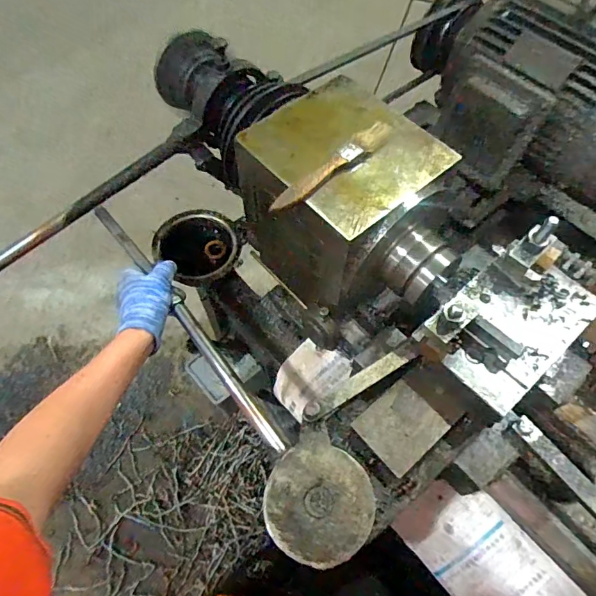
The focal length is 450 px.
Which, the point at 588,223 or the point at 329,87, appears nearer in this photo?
the point at 329,87

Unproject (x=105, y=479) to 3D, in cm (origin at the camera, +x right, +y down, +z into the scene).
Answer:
(-54.4, 51.1, 125.1)

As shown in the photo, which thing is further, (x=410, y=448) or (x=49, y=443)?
(x=410, y=448)

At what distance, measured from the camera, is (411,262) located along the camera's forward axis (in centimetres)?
44.3

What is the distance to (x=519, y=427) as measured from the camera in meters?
0.457

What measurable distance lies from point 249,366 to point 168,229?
0.822 feet

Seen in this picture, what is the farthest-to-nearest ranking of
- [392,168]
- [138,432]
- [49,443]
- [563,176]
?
[138,432], [563,176], [392,168], [49,443]

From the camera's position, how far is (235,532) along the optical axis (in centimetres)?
113.0

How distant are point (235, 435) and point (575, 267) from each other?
980 millimetres

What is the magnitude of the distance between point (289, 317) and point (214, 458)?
2.322ft

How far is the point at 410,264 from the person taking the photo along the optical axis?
44.3 centimetres

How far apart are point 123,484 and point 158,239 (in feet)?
2.861

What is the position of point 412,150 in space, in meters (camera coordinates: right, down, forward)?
(0.114, -0.147, 0.443)

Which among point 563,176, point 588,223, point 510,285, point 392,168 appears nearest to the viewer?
point 392,168

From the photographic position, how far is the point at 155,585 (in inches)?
44.15

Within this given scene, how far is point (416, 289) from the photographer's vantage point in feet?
1.449

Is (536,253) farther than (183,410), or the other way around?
(183,410)

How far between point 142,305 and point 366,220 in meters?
0.277

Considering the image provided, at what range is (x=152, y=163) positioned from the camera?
57.3cm

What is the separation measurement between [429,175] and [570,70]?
294mm

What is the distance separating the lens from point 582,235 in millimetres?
803

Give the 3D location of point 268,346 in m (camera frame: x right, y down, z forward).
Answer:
(-0.046, 0.076, 0.694)

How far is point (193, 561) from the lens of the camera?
1135mm
